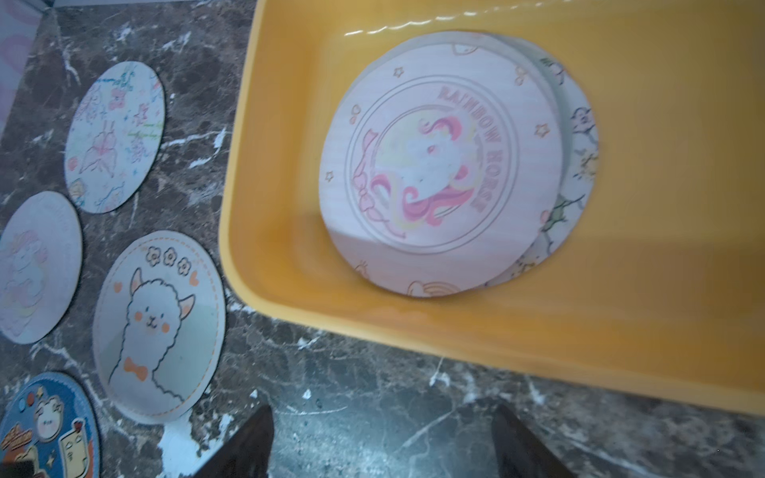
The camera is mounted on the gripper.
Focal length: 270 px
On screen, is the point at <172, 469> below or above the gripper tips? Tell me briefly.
The point at <172, 469> appears below the gripper tips in the photo.
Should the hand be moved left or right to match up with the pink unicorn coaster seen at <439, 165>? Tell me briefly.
Should be right.
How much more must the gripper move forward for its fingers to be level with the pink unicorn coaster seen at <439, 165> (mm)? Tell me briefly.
136 millimetres forward.
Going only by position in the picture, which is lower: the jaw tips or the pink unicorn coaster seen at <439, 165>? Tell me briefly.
In the picture, the jaw tips appear lower than the pink unicorn coaster seen at <439, 165>.
